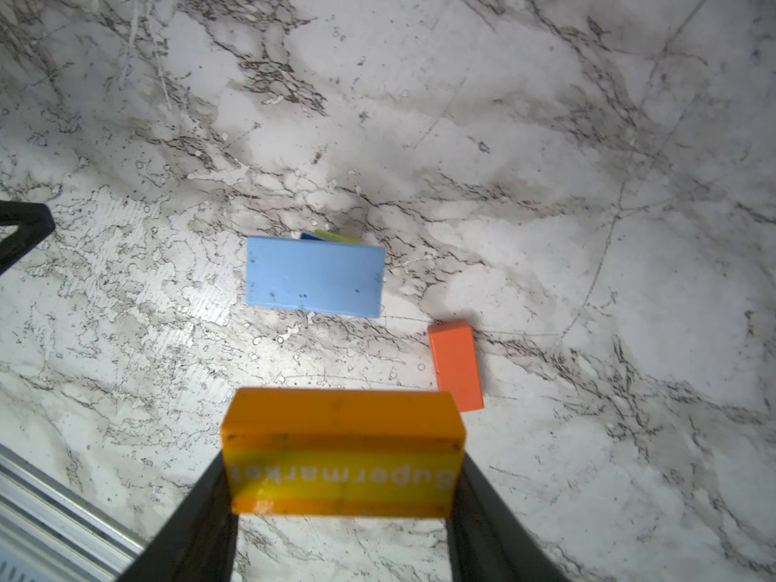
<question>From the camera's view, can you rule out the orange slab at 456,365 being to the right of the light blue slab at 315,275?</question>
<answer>no</answer>
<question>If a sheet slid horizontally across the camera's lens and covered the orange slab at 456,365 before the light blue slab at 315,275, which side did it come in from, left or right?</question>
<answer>right</answer>
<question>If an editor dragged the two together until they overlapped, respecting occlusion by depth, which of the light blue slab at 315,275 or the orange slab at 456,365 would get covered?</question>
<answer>the orange slab</answer>
